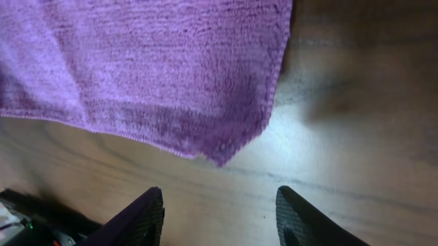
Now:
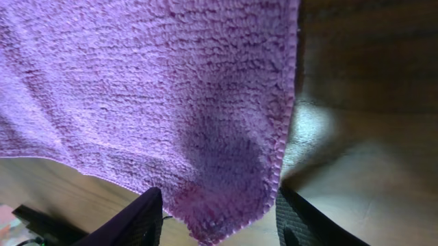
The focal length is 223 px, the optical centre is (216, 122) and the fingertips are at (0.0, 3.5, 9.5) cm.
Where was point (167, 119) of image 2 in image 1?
[186, 64]
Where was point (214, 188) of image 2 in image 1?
[216, 126]
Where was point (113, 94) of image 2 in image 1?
[140, 45]
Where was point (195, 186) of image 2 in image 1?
[197, 127]
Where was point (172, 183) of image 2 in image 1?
[175, 126]
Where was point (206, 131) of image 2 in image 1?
[217, 73]
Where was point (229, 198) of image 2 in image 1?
[230, 130]
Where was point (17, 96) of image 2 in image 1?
[39, 55]
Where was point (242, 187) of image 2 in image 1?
[241, 119]
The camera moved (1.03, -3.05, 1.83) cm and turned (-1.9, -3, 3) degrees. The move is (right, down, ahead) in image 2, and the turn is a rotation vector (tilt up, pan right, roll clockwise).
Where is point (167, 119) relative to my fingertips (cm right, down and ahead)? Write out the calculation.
In image 1: (186, 64)
Lens distortion: small
With the camera's turn undone = (186, 64) rotated by (1.9, 3, -3) degrees = (194, 58)
Parallax in y = 58 - 119 = -61 px
Pixels from centre = 58 - 122 = -64 px
Depth = (focal length · move down - pixels from centre · move ahead) / parallax = (223 · (-3.05) - (-64) · 1.83) / (-61) = (-680.15 - (-117.12)) / (-61) = -563.03 / (-61) = 9.2 cm
Right of the camera = (x - centre x) · depth / focal length = (167 - 216) · 9.2 / 223 = -2.0 cm
Down from the camera = (y - centre y) · depth / focal length = (119 - 122) · 9.2 / 223 = -0.1 cm
From the fingertips = (right, down, depth) - fingertips = (-2.0, -0.1, 9.2) - (0.0, 3.5, 9.5) = (-2.0, -3.6, -0.3) cm
Between the fingers? no
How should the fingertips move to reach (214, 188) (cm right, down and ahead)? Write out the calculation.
In image 1: (216, 126)
Lens distortion: small
With the camera's turn undone = (216, 126) rotated by (1.9, 3, -3) degrees = (228, 118)
Parallax in y = 118 - 188 = -70 px
Pixels from centre = 118 - 122 = -4 px
Depth = (focal length · move down - pixels from centre · move ahead) / parallax = (223 · (-3.05) - (-4) · 1.83) / (-70) = (-680.15 - (-7.32)) / (-70) = -672.83 / (-70) = 9.6 cm
Right of the camera = (x - centre x) · depth / focal length = (214 - 216) · 9.6 / 223 = -0.1 cm
Down from the camera = (y - centre y) · depth / focal length = (188 - 122) · 9.6 / 223 = 2.8 cm
From the fingertips = (right, down, depth) - fingertips = (-0.1, 2.8, 9.6) - (0.0, 3.5, 9.5) = (-0.1, -0.7, 0.1) cm
Between the fingers? yes
